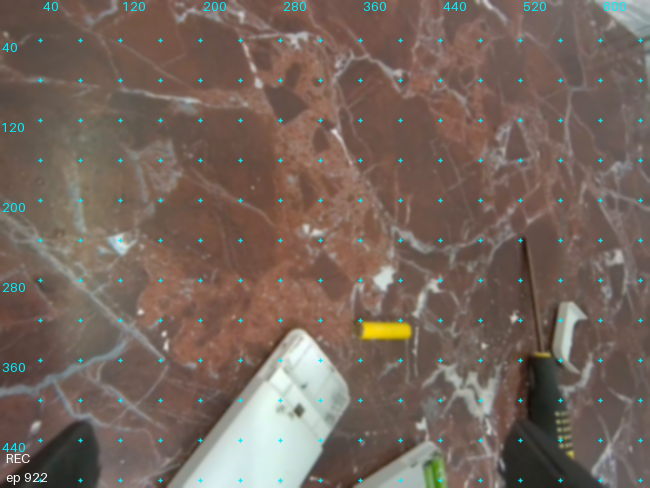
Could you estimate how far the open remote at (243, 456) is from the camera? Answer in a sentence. From the viewpoint of this photo, the open remote at (243, 456) is 20.5 cm away.
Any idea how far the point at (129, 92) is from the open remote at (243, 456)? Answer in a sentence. Measured in 3D, the distance from the point at (129, 92) to the open remote at (243, 456) is 18.0 cm.
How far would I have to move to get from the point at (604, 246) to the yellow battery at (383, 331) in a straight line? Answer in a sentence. Going straight from the point at (604, 246) to the yellow battery at (383, 331) covers 36.8 cm.
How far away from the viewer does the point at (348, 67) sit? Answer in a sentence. Seen from the camera, the point at (348, 67) lies at a depth of 29.0 cm.
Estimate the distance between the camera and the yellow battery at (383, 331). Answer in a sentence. In this image, the depth of the yellow battery at (383, 331) is roughly 27.6 cm.
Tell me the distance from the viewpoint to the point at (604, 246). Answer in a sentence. The point at (604, 246) sits 50.0 cm from the camera.
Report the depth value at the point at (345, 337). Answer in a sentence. From the lens, the point at (345, 337) is about 26.9 cm away.
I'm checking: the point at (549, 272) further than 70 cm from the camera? Nope
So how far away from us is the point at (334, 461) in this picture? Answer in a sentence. The distance from the camera to the point at (334, 461) is 25.7 cm.
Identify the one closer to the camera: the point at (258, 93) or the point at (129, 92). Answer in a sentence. Of the point at (258, 93) and the point at (129, 92), the camera is closer to the point at (129, 92).
